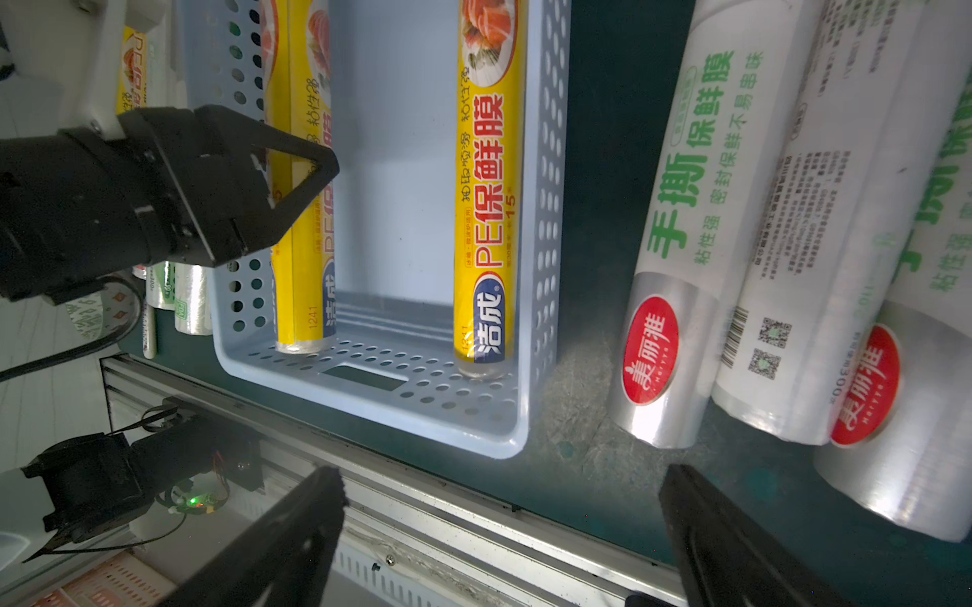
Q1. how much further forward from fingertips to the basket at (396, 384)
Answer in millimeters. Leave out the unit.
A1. 111

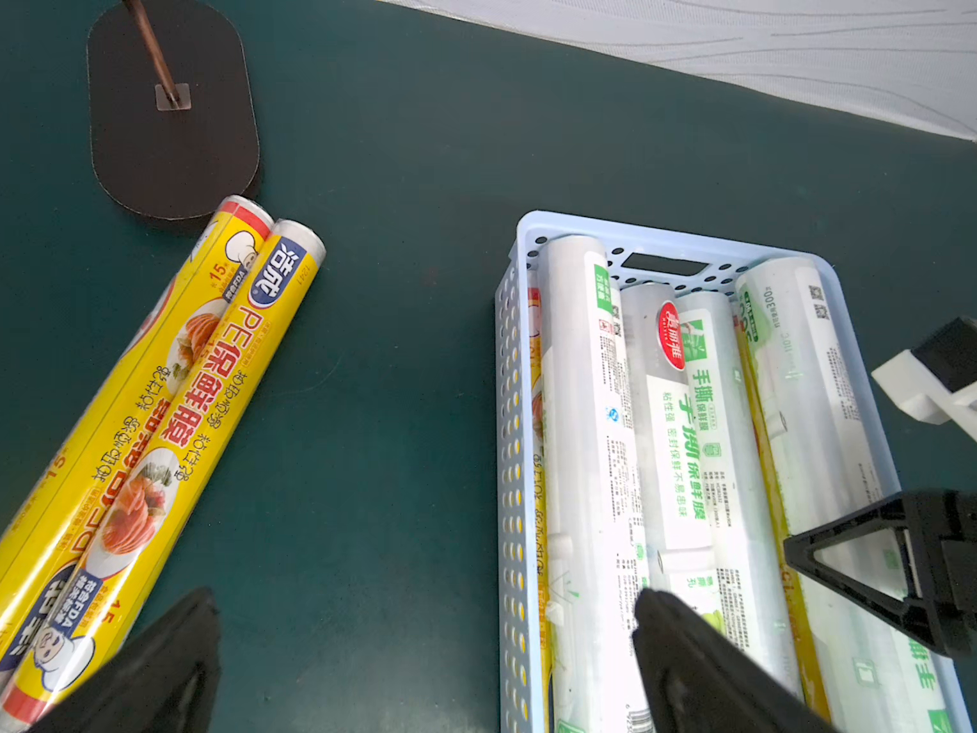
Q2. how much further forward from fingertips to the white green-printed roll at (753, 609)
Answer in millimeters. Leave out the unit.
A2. 118

